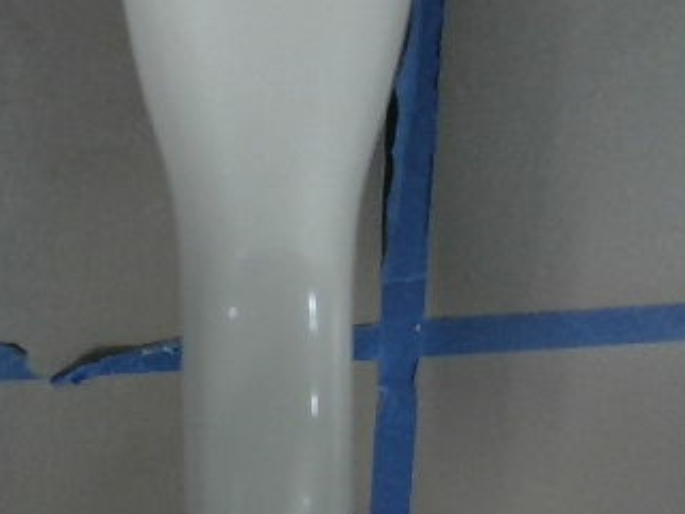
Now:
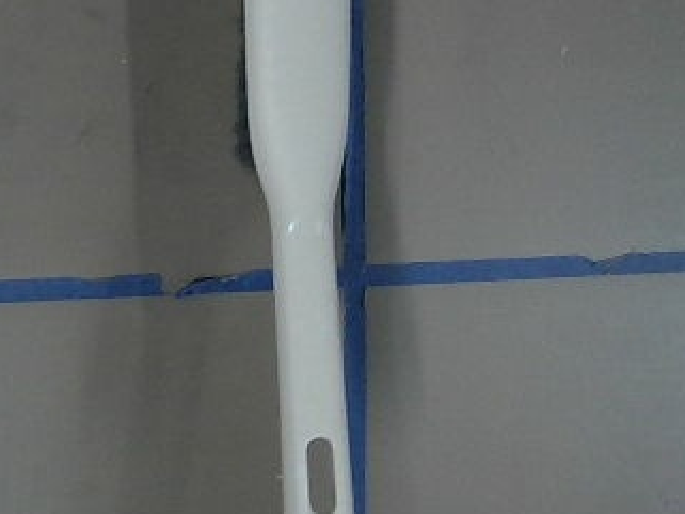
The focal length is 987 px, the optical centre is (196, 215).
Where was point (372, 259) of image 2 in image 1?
[438, 308]
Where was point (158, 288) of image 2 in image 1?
[19, 368]
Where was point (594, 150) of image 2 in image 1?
out of view
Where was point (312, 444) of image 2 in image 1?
out of view
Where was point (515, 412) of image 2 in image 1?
out of view
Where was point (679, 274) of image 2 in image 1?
out of view
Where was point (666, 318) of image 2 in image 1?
out of view
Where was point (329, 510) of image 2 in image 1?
out of view
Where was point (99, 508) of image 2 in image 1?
out of view
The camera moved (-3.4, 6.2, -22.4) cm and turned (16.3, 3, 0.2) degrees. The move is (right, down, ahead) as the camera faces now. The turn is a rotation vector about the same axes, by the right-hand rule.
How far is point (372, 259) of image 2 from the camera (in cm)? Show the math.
In image 1: (438, 308)
Lens distortion: small
Corrected for the turn = (438, 308) rotated by (-16.3, -3, -0.2) degrees = (399, 604)
Shift in y = 604 - 259 = 345 px
Pixels from centre = 604 - 215 = 389 px
Depth = (focal length * move down - pixels from centre * move ahead) / shift = (987 * 6.2 - 389 * (-22.4)) / 345 = (6119.4 - (-8713.6)) / 345 = 14833 / 345 = 43.0 cm
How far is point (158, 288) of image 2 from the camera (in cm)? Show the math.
In image 1: (19, 368)
Lens distortion: small
Corrected for the turn = (19, 368) rotated by (-16.3, -3, -0.2) degrees = (-53, 682)
Shift in y = 682 - 288 = 394 px
Pixels from centre = 682 - 215 = 467 px
Depth = (focal length * move down - pixels from centre * move ahead) / shift = (987 * 6.2 - 467 * (-22.4)) / 394 = (6119.4 - (-10460.8)) / 394 = 16580.2 / 394 = 42.1 cm
